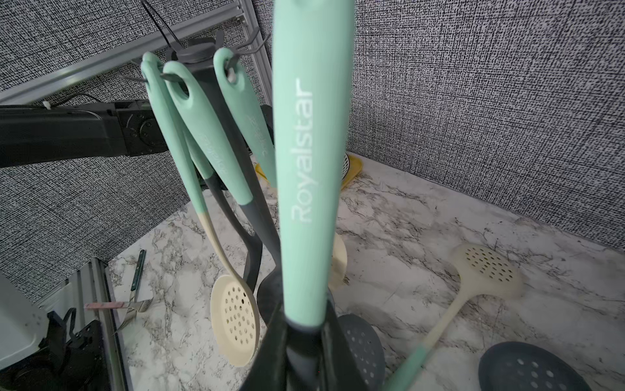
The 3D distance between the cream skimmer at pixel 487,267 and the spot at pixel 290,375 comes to 43.4 cm.
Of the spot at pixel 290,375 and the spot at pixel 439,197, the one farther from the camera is the spot at pixel 439,197.
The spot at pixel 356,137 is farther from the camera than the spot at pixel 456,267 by 31.0 cm.
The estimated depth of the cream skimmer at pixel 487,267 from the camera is 36.7 cm.
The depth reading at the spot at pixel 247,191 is 17.9 cm.
